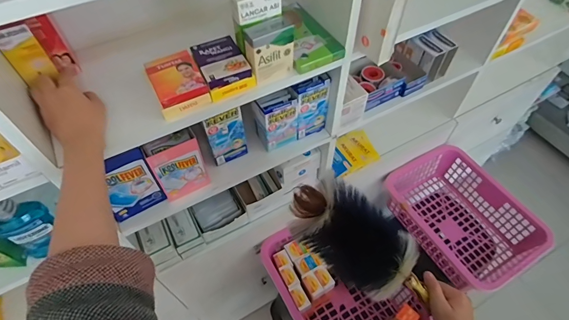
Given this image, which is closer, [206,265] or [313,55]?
[313,55]

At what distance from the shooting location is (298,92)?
658 mm

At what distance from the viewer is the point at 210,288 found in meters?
1.318

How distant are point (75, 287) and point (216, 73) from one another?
0.335 m

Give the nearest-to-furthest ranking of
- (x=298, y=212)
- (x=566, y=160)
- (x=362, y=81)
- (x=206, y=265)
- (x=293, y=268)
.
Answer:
(x=298, y=212) < (x=362, y=81) < (x=293, y=268) < (x=206, y=265) < (x=566, y=160)

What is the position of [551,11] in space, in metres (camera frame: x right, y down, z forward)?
(0.859, -0.480, 1.097)

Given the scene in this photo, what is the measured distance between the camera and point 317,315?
38.00 inches

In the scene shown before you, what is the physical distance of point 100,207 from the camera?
0.404m

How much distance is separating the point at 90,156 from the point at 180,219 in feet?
1.350

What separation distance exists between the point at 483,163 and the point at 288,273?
4.346 feet

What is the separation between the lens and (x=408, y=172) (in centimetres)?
114.2

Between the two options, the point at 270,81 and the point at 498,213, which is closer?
the point at 270,81

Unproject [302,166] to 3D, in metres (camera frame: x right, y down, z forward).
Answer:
(0.047, 0.017, 0.876)

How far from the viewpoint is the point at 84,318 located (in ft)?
0.928

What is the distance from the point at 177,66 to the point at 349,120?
39.3 centimetres

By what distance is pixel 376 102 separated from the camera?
806 millimetres

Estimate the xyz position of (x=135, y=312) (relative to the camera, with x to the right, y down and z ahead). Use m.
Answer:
(-0.134, 0.136, 0.309)

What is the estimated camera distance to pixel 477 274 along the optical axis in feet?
3.402

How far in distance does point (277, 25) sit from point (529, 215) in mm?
944

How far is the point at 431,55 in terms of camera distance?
806 millimetres

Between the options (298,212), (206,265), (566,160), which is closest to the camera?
(298,212)

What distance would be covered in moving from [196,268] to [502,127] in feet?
4.952
